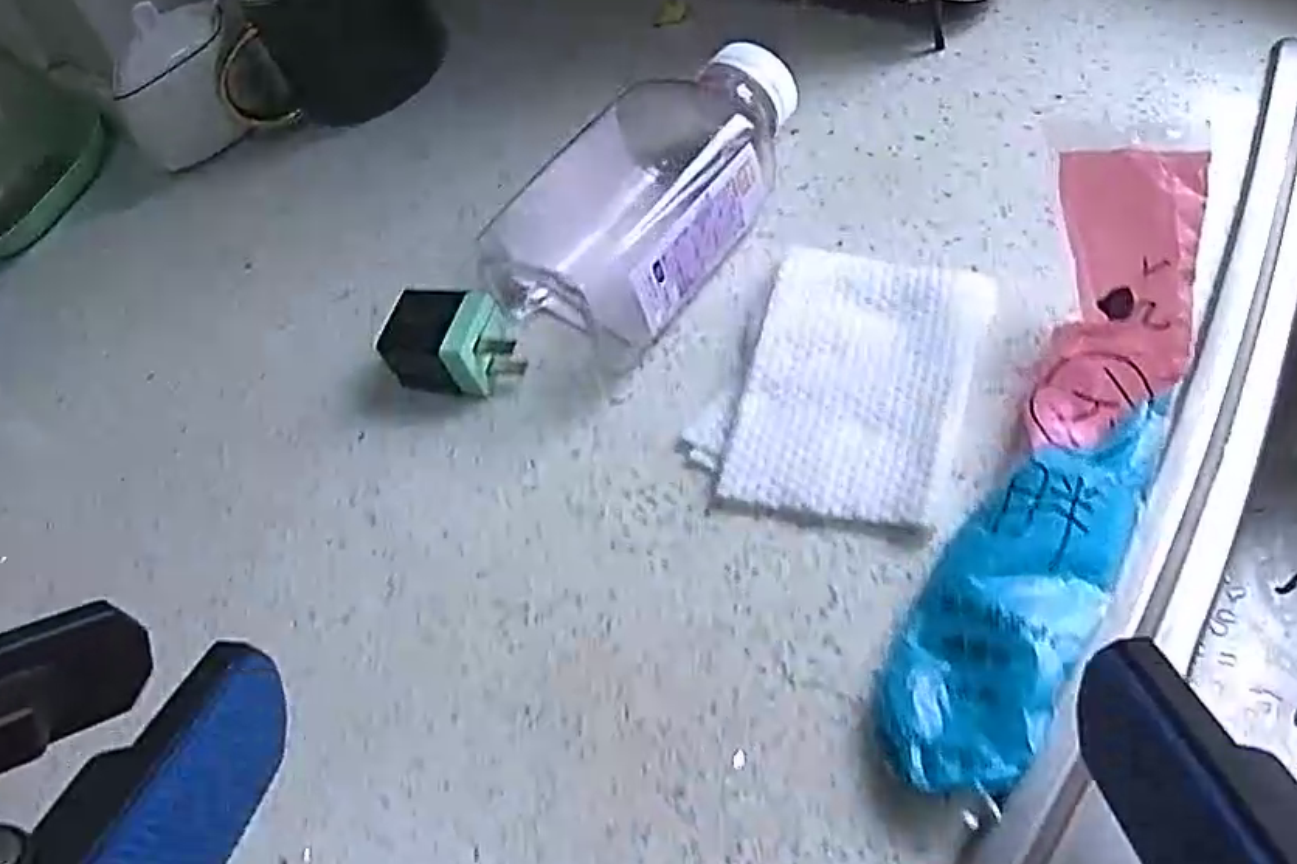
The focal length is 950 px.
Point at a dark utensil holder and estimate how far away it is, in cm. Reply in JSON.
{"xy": [346, 24], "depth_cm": 42.0}
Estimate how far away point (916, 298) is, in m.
0.307
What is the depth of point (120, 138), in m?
0.531
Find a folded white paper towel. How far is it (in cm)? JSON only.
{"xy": [858, 388], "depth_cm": 29.5}
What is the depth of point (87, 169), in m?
0.503
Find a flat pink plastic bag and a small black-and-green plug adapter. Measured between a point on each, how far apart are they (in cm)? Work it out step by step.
Flat pink plastic bag: pixel (1122, 287), depth: about 26.3 cm
Small black-and-green plug adapter: pixel (447, 349), depth: about 31.4 cm
Gap across the image: about 21.2 cm
Depth gap = 31.4 - 26.3 = 5.1 cm
Total distance = sqrt(gap across the image^2 + depth gap^2) = sqrt(21.2^2 + 5.1^2) = 21.8 cm
